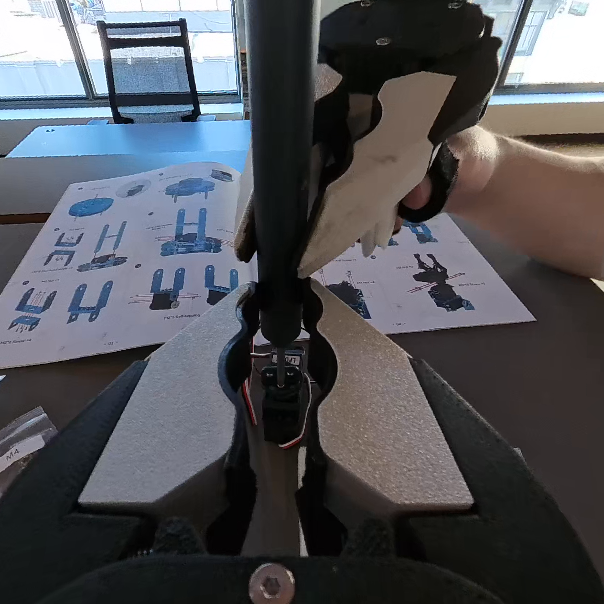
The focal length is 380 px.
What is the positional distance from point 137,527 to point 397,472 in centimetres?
4.4

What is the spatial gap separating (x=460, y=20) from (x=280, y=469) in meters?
0.225

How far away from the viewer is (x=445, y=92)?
148 mm

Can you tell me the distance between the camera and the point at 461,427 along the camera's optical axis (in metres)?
0.078

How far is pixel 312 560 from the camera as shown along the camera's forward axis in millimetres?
51

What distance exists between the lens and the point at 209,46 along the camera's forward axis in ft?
9.787

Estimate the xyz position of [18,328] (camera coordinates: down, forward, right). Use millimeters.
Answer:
(21, 275, -211)

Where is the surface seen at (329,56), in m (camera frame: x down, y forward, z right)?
(-0.107, 0.176, 0.012)

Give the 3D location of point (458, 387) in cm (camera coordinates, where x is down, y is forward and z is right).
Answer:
(5.6, 24.9, 9.9)

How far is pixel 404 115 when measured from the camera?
14.3 cm

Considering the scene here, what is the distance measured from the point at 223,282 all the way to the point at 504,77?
398.7cm

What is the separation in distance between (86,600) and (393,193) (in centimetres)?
12.6

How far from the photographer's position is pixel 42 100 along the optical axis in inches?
118.62

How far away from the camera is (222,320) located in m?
0.109

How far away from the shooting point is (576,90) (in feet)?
11.700

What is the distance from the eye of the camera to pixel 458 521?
0.061 meters
